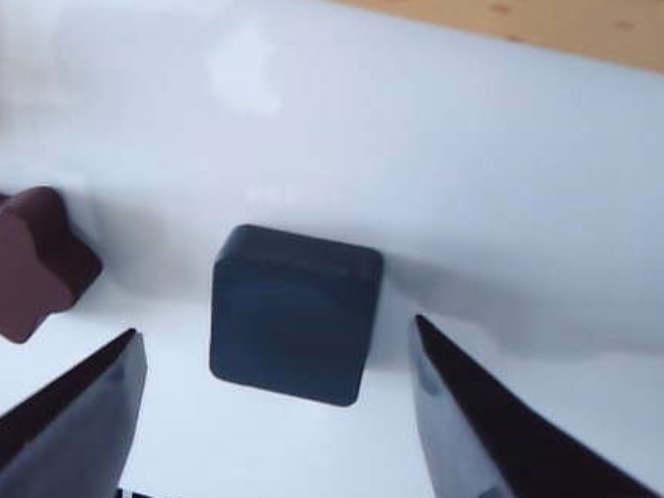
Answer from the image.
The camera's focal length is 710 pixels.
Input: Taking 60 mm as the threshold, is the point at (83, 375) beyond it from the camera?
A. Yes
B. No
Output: A. Yes
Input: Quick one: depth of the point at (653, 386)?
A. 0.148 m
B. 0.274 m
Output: A. 0.148 m
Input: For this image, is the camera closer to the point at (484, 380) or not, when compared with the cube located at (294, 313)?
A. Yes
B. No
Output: A. Yes
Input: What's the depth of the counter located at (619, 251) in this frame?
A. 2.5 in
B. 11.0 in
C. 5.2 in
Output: C. 5.2 in
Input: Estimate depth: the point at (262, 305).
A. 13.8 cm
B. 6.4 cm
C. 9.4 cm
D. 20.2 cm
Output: A. 13.8 cm
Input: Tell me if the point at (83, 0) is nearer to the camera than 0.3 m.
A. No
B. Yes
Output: B. Yes
